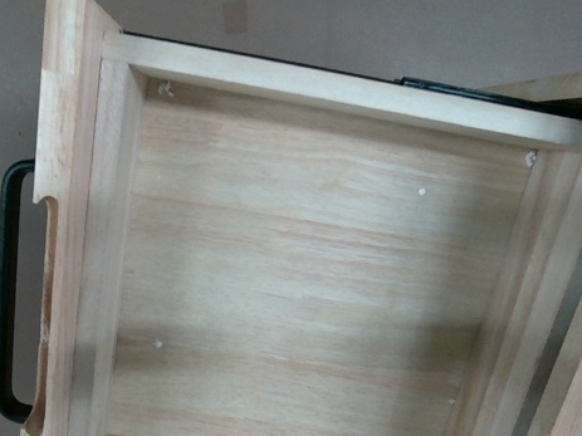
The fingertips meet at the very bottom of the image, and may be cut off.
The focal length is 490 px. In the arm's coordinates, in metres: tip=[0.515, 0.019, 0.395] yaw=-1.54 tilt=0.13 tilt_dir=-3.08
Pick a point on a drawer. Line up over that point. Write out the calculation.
Drawer: at (301, 258)
Going straight down, the gripper lands at: (202, 268)
Offset right in the image ≈ 0.068 m
Offset up in the image ≈ 0.007 m
Image right, in the arm's axes = (cos(yaw), sin(yaw)) = (cos(-1.54), sin(-1.54)) = (0.031, -1.000)
Image up, in the arm's axes = (-sin(yaw), cos(yaw)) = (1.000, 0.031)
Move = offset right × image right + offset up × image up = 0.068 × (0.031, -1.000) + 0.007 × (1.000, 0.031) = (0.009, -0.068) m
Target = tip + move = (0.515, 0.019) + (0.009, -0.068) = (0.524, -0.049) m
Length of the move = √(0.009² + (-0.068)²) = 0.069 m
Lined up already (within 0.02 m)? 0.069 ≥ 0.02, so no
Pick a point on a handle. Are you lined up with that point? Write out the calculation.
Handle: at (10, 407)
Going straight down, the gripper lands at: (202, 268)
Offset right in the image ≈ -0.121 m
Offset up in the image ≈ -0.072 m
Image right, in the arm's axes = (cos(yaw), sin(yaw)) = (cos(-1.54), sin(-1.54)) = (0.031, -1.000)
Image up, in the arm's axes = (-sin(yaw), cos(yaw)) = (1.000, 0.031)
Move = offset right × image right + offset up × image up = -0.121 × (0.031, -1.000) + (-0.072) × (1.000, 0.031) = (-0.076, 0.119) m
Target = tip + move = (0.515, 0.019) + (-0.076, 0.119) = (0.439, 0.138) m
Length of the move = √((-0.076)² + 0.119²) = 0.141 m
Lined up (within 0.02 m)? 0.141 ≥ 0.02, so no
